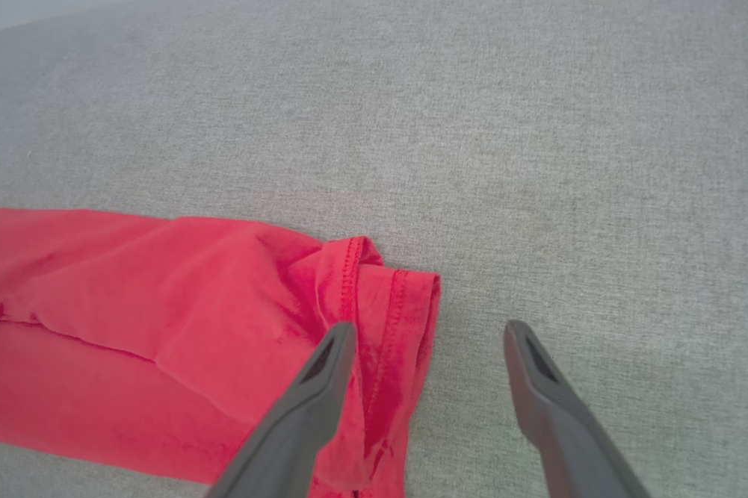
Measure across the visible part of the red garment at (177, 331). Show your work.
Real size ≈ 12.4 cm
Edge pixels: (155, 473), (196, 218)
Size in the image = sqrt((196 - 155)^2 + (473 - 218)^2) = 258 px
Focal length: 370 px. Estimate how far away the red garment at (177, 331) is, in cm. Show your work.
Depth = focal length * real size / size in the image = 370 * 12.4 / 258 = 17.8 cm
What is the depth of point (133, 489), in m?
0.186
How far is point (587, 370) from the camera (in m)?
0.158
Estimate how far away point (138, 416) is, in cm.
17.2
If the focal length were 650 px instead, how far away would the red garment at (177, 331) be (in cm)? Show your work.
Depth = focal length * real size / size in the image = 650 * 12.4 / 258 = 31.2 cm
